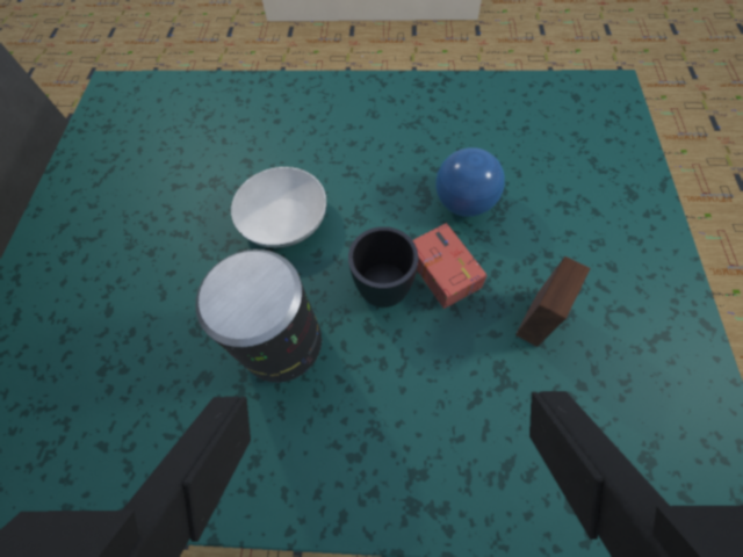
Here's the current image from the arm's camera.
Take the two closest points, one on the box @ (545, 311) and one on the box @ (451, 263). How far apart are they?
4.7 cm

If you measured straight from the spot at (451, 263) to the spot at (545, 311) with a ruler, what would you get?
9.6 cm

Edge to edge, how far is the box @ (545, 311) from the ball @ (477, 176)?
8.8 cm

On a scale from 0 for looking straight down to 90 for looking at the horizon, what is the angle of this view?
27°

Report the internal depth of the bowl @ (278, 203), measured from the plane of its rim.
2.5 cm

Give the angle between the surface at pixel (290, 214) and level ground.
0°

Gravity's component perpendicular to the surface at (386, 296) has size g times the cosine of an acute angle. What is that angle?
86°

